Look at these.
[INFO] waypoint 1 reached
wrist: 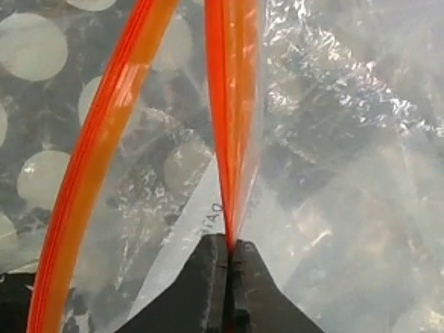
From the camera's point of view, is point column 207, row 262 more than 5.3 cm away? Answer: yep
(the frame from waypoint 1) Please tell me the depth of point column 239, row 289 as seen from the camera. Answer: Looks like 11.2 cm.
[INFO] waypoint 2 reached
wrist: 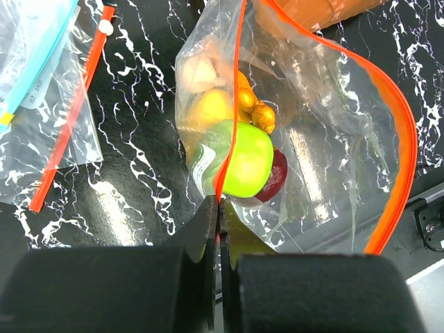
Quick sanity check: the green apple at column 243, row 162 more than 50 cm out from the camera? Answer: nope
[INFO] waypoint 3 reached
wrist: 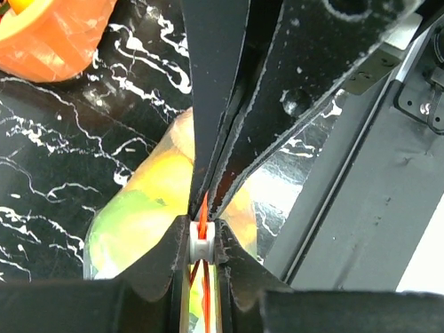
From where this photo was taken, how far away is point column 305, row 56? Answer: Estimated at 7.7 cm.
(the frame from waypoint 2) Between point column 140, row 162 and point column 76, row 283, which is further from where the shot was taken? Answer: Point column 140, row 162 sits farther back.
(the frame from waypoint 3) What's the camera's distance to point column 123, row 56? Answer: Maybe 40.3 cm.
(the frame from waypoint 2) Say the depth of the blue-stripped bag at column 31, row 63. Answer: The blue-stripped bag at column 31, row 63 sits about 30.1 cm away.
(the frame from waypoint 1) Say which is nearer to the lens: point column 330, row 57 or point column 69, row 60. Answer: Point column 69, row 60 is the nearer one.
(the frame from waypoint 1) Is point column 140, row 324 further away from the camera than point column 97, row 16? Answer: nope
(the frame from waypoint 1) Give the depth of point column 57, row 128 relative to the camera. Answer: 25.0 cm.
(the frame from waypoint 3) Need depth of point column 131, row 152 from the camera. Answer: It's roughly 39.9 cm from the lens.
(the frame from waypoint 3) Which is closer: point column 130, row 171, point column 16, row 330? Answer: It's point column 16, row 330.
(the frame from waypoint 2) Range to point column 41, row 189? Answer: The camera is 32.9 cm from point column 41, row 189.
